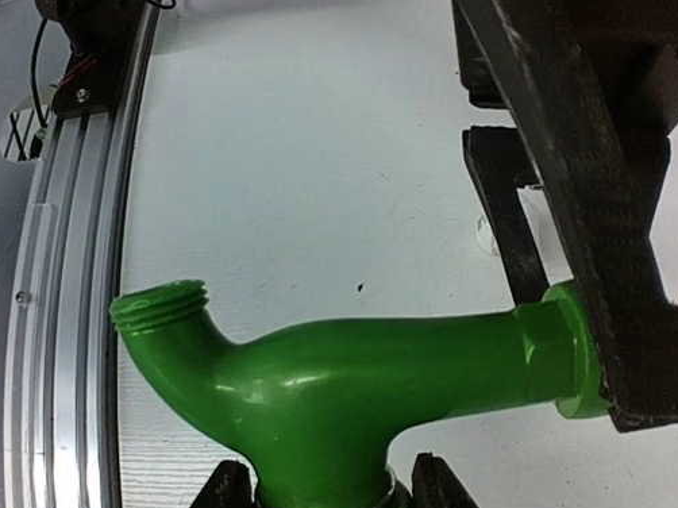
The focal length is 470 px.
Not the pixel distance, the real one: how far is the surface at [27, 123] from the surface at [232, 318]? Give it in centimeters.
30.1 cm
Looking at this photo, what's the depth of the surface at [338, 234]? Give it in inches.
13.8 in
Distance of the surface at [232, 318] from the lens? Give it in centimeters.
32.5 cm
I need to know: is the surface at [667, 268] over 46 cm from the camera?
No
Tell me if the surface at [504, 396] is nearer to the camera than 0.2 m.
Yes
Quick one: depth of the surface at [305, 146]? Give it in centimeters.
38.1 cm
